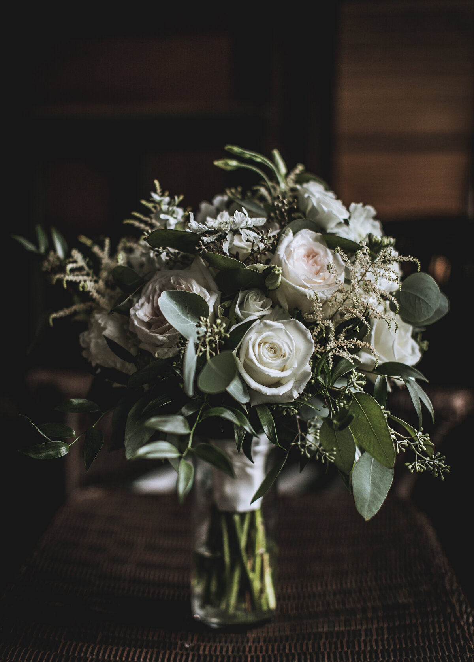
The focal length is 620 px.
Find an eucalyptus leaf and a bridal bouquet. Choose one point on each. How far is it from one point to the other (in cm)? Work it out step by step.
Eucalyptus leaf: at (371, 429), depth: about 47.9 cm
Bridal bouquet: at (251, 334), depth: about 46.5 cm
Gap in the image plane: about 11.8 cm
Depth gap = 47.9 - 46.5 = 1.4 cm
Total distance = sqrt(gap in the image plane^2 + depth gap^2) = sqrt(11.8^2 + 1.4^2) = 11.9 cm
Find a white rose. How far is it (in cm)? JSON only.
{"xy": [151, 308], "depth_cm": 49.2}
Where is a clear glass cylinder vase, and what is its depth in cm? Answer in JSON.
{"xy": [234, 540], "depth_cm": 57.5}
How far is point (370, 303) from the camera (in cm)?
49.1
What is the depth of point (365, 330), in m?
0.510
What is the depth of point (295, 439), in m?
0.508
